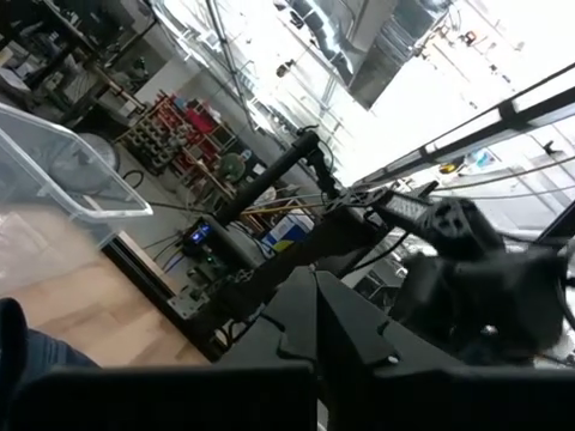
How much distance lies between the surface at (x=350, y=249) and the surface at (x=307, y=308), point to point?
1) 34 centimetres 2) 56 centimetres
2
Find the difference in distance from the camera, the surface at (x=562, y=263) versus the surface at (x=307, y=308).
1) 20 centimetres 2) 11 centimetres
1
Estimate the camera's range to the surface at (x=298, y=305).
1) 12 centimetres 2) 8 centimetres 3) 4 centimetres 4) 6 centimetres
2
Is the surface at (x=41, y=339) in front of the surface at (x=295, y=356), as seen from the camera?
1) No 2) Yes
1
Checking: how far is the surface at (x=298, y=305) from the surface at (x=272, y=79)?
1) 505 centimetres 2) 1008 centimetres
1
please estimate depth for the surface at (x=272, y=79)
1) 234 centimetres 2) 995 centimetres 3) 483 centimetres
3
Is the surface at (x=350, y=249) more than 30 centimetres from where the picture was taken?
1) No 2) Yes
2
